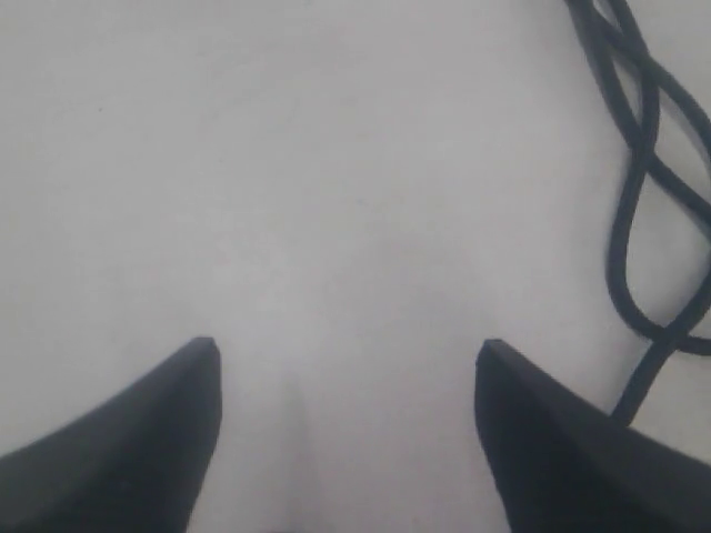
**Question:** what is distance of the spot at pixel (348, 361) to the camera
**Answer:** 21.4 centimeters

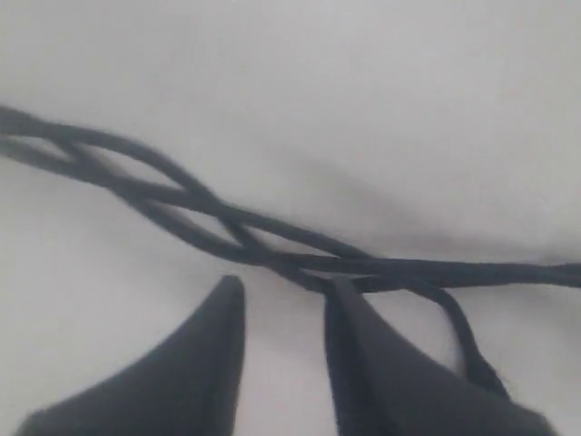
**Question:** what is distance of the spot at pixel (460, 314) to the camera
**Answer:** 21.2 centimeters

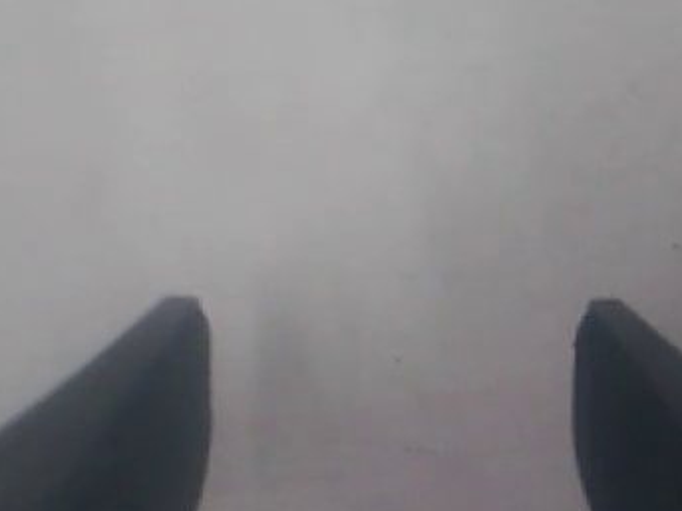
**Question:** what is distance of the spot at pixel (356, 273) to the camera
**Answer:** 15.9 centimeters

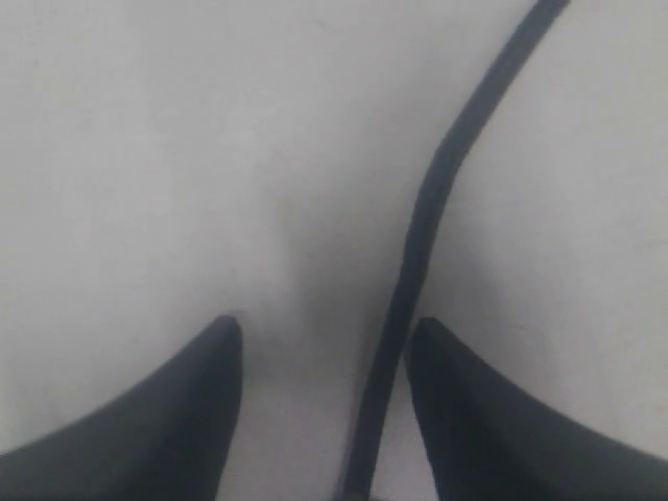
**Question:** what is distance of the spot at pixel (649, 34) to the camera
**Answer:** 12.5 centimeters

